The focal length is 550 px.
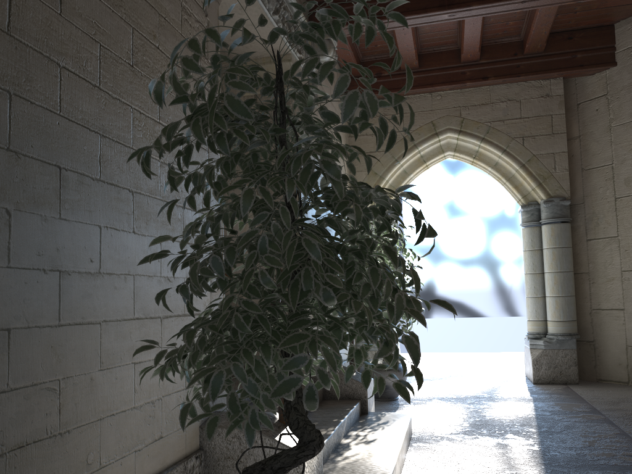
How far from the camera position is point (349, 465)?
245 centimetres

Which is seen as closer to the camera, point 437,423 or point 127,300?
point 127,300

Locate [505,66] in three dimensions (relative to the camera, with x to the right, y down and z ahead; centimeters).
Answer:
(184, -191, 531)

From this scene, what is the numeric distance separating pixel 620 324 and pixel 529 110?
220 cm

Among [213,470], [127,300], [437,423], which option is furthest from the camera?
[437,423]

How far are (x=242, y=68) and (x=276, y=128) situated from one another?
0.17 m

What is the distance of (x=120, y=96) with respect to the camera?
5.60ft

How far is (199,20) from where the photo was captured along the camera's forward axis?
90.6 inches

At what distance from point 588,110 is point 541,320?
2085 millimetres

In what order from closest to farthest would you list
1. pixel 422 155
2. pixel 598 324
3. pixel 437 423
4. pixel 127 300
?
pixel 127 300, pixel 437 423, pixel 598 324, pixel 422 155

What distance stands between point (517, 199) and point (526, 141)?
579mm

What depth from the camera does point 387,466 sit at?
95.7 inches

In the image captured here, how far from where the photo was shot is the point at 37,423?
1.31 meters

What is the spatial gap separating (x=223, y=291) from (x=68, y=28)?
0.90 m

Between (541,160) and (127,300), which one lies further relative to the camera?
(541,160)

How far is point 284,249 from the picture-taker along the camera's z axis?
1111 millimetres

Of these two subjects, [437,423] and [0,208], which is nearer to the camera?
[0,208]

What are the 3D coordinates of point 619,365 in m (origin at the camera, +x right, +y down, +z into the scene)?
(2.79, 0.94, 5.01)

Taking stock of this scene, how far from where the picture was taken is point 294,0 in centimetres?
367

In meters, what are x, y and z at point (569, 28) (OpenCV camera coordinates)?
(2.39, -2.20, 5.15)

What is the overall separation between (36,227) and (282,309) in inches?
25.1

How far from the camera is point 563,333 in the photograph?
5134mm

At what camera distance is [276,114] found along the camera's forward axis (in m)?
1.37
